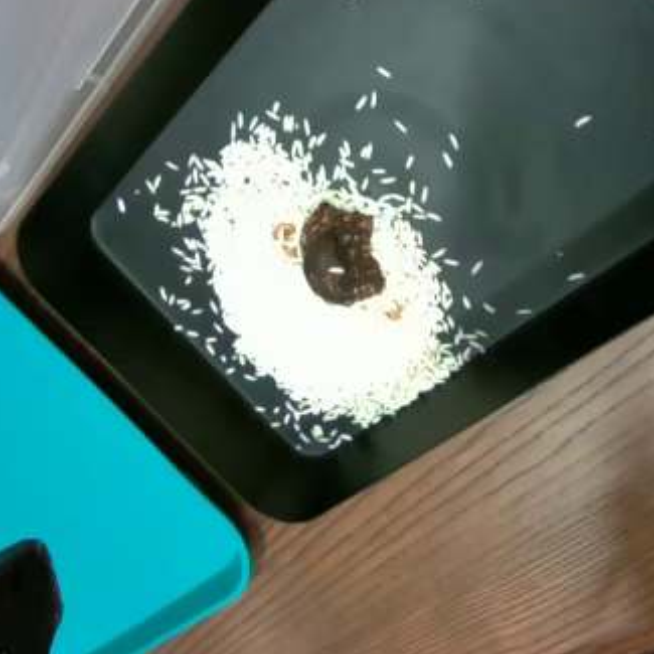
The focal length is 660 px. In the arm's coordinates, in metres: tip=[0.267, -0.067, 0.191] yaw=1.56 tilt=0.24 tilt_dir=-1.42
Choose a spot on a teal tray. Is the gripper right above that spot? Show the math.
Teal tray: pixel (5, 459)
Where the gripper would land: (479, 214)
Gap right in the picture: about -0.281 m
Gap up in the picture: about -0.176 m
Picture right, in the arm's axes = (cos(yaw), sin(yaw)) = (cos(1.56), sin(1.56)) = (0.011, 1.000)
Picture up, in the arm's axes = (-sin(yaw), cos(yaw)) = (-1.000, 0.011)
Move = gap right * picture right + gap up * picture up = -0.281 * (0.011, 1.000) + (-0.176) * (-1.000, 0.011) = (0.173, -0.283) m
Target = tip + move = (0.267, -0.067) + (0.173, -0.283) = (0.440, -0.350) m
Distance to move = sqrt(0.173^2 + (-0.283)^2) = 0.332 m
Lined up (within 0.02 m)? 0.332 >= 0.02, so no
